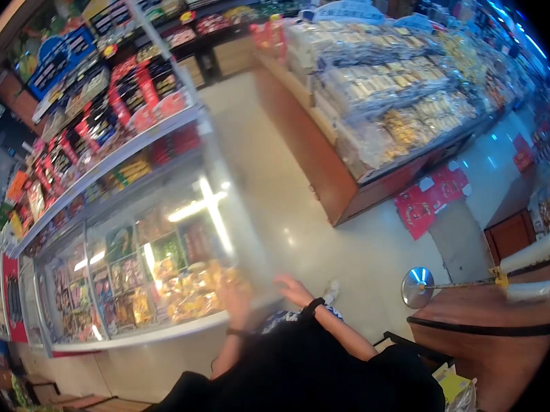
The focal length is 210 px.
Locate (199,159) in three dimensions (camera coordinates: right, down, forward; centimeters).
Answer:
(-35.0, -21.6, 92.2)

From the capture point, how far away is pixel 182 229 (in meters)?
1.00

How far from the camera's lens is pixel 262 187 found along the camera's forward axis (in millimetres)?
2124

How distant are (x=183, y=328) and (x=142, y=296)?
335 millimetres

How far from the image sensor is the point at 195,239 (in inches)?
37.73

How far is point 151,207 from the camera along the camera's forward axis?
1.02 metres

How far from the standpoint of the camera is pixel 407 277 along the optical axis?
1.45 meters

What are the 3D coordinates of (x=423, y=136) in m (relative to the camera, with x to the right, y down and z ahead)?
(0.770, -0.356, 0.849)

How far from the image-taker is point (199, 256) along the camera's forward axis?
0.93 metres

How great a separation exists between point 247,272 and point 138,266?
2.279ft

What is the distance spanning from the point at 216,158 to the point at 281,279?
0.62 metres

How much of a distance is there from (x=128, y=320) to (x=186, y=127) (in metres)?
1.04

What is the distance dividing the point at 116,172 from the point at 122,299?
67.1 cm

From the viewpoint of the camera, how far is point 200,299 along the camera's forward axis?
708 millimetres

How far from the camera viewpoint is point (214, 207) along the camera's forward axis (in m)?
0.80

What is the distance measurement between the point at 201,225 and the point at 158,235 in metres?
0.29

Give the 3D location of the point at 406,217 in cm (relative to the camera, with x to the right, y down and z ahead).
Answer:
(113.2, 10.0, 156.2)

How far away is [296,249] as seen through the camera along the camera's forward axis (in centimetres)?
200.9
